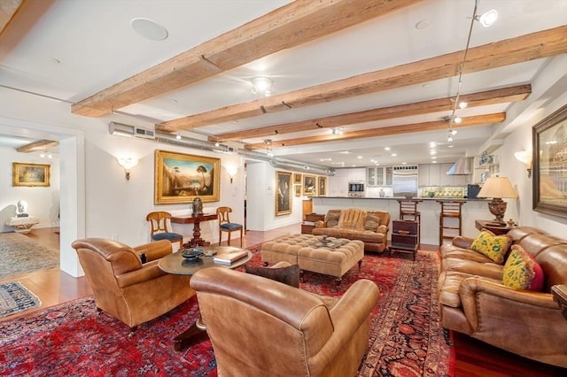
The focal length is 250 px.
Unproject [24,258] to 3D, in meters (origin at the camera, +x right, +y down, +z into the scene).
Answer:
(-4.87, 1.32, 4.73)

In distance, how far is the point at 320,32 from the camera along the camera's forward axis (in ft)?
5.86

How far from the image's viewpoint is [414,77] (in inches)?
98.6

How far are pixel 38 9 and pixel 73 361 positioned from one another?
2623 mm

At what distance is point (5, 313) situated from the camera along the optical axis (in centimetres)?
269

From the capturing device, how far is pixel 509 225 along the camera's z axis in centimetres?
395

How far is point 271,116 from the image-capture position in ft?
14.8

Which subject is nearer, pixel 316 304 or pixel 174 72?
pixel 316 304

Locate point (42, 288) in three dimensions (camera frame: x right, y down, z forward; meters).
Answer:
(-3.22, 1.35, 3.37)

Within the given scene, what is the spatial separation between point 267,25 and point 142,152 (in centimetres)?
388

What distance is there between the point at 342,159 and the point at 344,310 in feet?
25.3

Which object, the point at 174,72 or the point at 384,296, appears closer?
the point at 174,72

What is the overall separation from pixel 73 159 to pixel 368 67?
4.34 metres

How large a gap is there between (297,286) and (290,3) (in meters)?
1.94

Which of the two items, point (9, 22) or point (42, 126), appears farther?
point (42, 126)

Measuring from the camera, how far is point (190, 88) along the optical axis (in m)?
3.24

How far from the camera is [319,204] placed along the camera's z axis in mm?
7105

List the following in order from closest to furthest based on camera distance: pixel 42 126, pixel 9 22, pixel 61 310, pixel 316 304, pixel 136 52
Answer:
pixel 316 304 → pixel 9 22 → pixel 136 52 → pixel 61 310 → pixel 42 126

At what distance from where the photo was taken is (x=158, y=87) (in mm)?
2750

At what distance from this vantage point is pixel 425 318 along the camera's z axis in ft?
8.54

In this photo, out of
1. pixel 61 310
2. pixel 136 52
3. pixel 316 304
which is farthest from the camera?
pixel 61 310

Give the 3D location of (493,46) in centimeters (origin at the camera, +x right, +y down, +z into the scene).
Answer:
(180, -122, 215)

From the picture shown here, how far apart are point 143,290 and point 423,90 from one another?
3.92m
